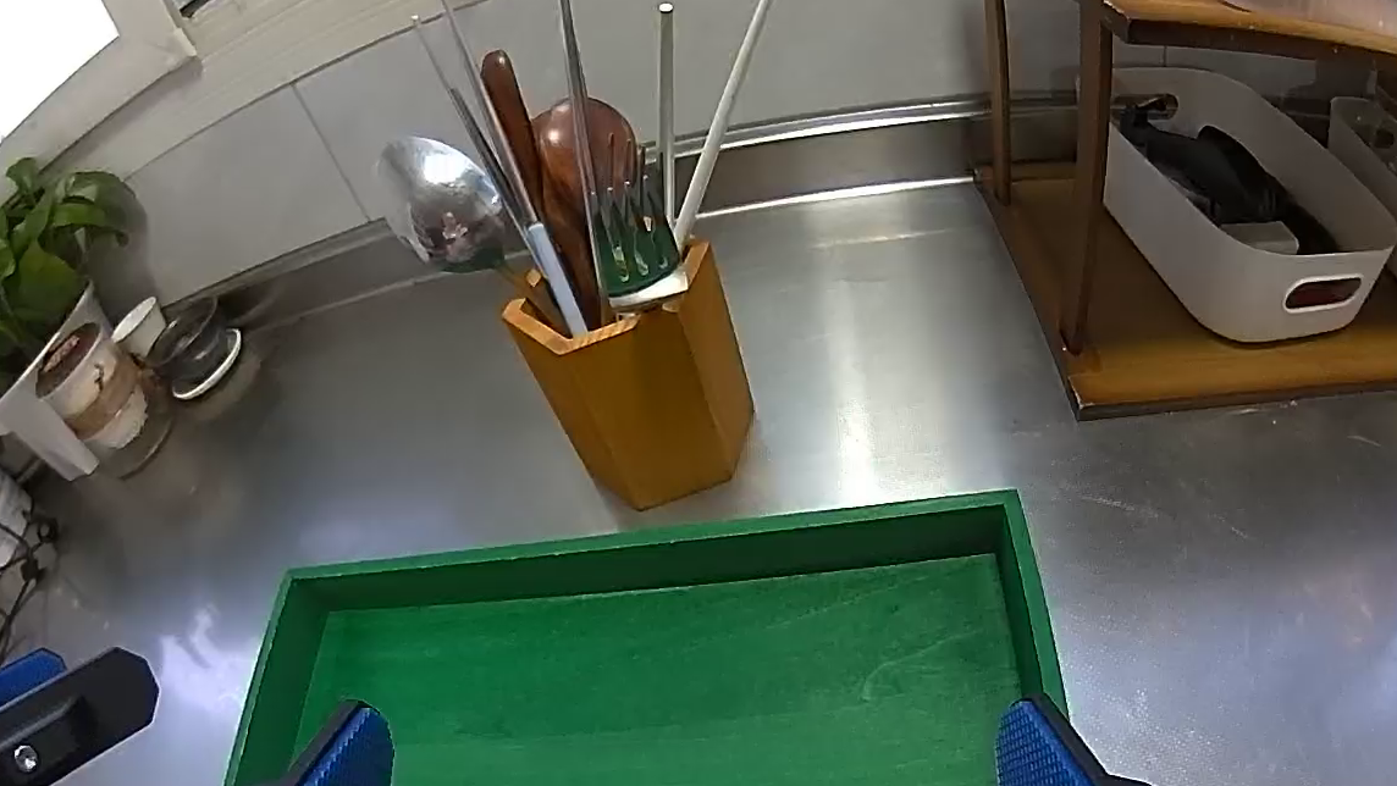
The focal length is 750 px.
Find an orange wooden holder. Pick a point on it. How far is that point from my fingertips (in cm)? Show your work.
Where the fingertips would meet: pixel (696, 708), depth ~ 12.9 cm
Orange wooden holder: pixel (655, 407), depth ~ 29.9 cm
Forward = object depth - fingertip depth = 29.9 - 12.9 = 17.0 cm
Right of the fingertips ~ -1.5 cm
Down from the fingertips ~ -7.4 cm
Straight-line distance = sqrt(forward**2 + right**2 + down**2) = sqrt(17.0**2 + (-1.5)**2 + (-7.4)**2) = 18.6 cm
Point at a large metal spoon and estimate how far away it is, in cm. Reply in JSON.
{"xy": [443, 205], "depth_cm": 27.1}
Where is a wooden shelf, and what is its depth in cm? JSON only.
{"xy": [1290, 352], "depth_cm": 29.3}
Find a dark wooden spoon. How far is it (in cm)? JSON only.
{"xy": [584, 150], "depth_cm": 27.3}
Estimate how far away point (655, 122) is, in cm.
45.6
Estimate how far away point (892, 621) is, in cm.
27.0
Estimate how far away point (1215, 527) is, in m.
0.264
